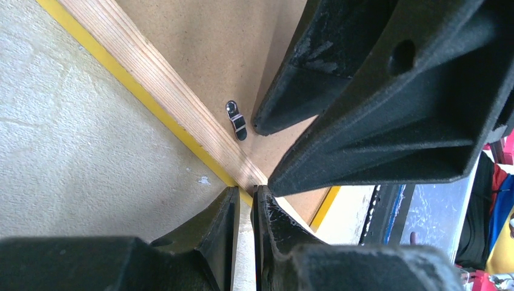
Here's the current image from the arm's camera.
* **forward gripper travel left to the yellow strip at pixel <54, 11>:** 1.7 centimetres
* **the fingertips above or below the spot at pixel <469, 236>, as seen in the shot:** above
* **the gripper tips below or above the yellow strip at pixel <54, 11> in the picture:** below
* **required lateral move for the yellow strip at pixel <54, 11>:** left
